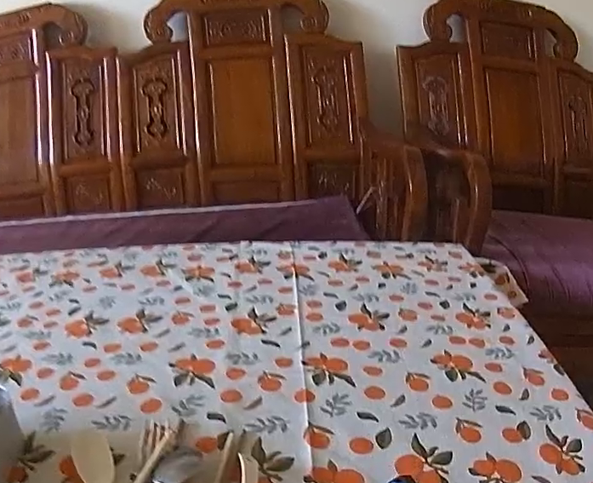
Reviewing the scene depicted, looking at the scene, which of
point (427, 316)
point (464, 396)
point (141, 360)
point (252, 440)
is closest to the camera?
point (252, 440)

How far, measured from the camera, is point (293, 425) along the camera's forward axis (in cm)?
43.7

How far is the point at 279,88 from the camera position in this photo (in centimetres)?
144.1

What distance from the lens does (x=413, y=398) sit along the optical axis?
47.8 centimetres

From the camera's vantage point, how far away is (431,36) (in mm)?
1440

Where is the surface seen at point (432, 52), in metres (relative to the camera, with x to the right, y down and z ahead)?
(0.416, -0.559, 1.445)

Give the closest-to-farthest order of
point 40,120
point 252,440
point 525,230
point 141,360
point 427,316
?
1. point 252,440
2. point 141,360
3. point 427,316
4. point 525,230
5. point 40,120

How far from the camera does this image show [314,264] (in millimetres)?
778

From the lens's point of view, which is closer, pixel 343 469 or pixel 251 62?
pixel 343 469

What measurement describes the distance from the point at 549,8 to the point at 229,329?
1.526 m

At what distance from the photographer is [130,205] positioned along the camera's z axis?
146.3 cm

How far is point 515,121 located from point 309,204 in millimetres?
692

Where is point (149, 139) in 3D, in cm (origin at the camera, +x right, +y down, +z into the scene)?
(-40.7, -30.1, 144.5)

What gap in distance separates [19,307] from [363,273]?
48.8 cm

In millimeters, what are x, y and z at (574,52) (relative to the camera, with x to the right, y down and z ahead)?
(906, -628, 1430)

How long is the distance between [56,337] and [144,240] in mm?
642

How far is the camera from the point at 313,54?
1.433 meters

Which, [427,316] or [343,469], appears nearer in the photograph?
[343,469]

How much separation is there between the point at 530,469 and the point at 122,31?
4.958 feet

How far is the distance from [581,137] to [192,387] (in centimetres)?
149.1

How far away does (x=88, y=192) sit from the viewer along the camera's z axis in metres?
1.453

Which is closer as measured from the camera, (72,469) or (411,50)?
(72,469)

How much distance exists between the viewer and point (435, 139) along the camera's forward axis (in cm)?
143.9
